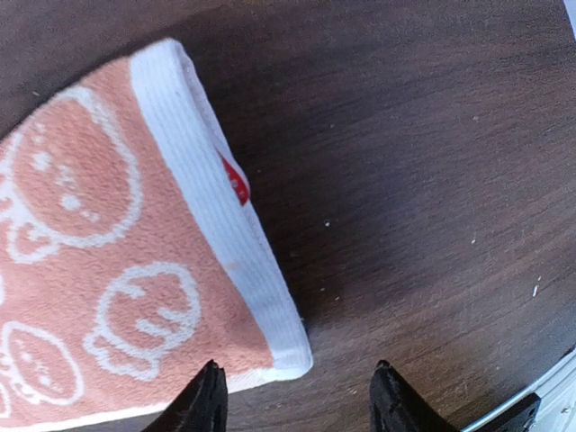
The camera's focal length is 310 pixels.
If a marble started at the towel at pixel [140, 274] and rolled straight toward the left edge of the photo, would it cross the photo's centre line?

no

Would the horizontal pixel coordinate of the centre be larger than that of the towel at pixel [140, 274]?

yes

